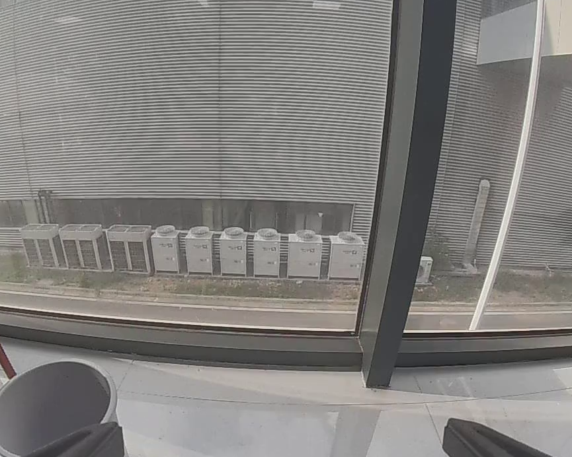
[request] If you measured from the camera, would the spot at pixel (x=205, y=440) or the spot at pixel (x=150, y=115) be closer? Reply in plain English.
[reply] I'd say the spot at pixel (x=205, y=440).
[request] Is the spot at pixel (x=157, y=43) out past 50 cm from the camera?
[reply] yes
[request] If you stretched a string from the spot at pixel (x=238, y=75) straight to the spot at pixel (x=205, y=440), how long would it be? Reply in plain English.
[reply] Estimated: 80.1 cm.
